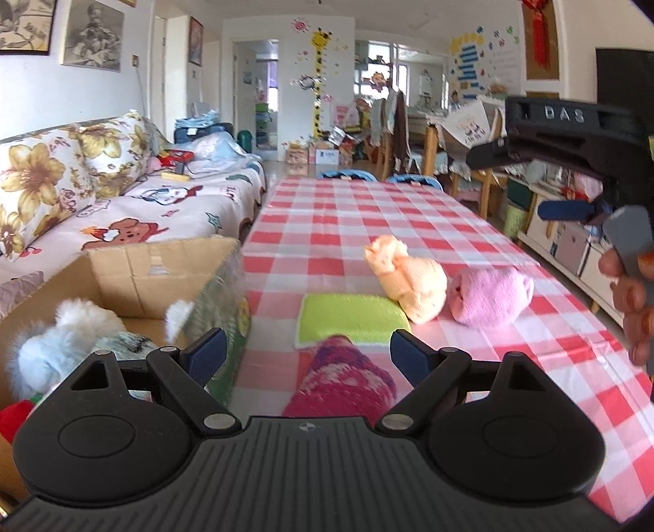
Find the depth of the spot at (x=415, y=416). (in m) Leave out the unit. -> 0.06
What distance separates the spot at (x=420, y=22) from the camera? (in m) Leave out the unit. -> 2.83
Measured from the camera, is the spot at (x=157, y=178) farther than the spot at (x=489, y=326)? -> yes
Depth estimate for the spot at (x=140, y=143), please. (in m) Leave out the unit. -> 1.18
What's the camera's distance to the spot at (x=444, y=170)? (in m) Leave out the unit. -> 2.00
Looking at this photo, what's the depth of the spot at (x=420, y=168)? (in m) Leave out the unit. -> 2.06
